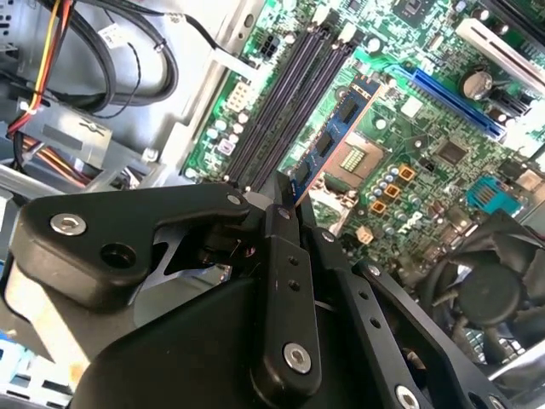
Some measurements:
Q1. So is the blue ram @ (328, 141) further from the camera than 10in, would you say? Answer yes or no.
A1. No

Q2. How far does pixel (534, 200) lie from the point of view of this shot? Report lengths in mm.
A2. It's about 256mm away.

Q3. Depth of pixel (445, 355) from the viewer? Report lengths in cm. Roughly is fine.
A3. Roughly 9cm from the viewpoint.

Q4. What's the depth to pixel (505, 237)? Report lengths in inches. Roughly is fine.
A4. Depth: 9in.

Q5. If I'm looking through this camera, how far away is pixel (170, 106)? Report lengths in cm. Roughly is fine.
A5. 28cm from the camera.

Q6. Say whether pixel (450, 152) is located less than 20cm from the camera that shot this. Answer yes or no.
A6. No

